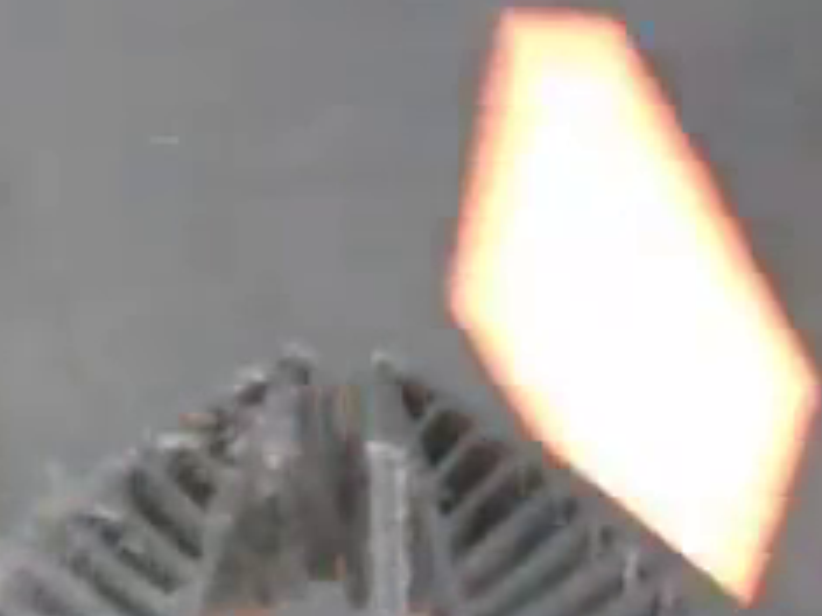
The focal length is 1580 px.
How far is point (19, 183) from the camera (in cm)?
18.9
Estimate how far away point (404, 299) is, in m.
0.191
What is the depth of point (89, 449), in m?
0.194
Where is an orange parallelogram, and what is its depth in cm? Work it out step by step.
Pixel: (631, 295)
Endpoints: (486, 80), (768, 559)
Apparent span = √((768 - 486)² + (559 - 80)²) = 556 px
Actual span ≈ 6.9 cm
Distance = focal length · actual span / apparent span = 1580 · 6.9 / 556 = 19.6 cm
